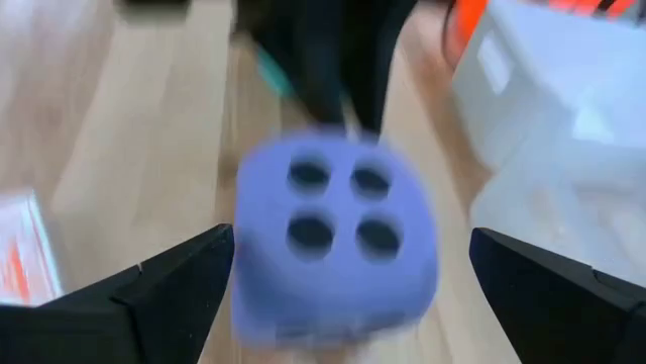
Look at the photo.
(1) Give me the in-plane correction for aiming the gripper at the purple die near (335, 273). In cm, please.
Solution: left: 0.7 / down: 1.1
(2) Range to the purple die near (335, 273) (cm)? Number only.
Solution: 11.0
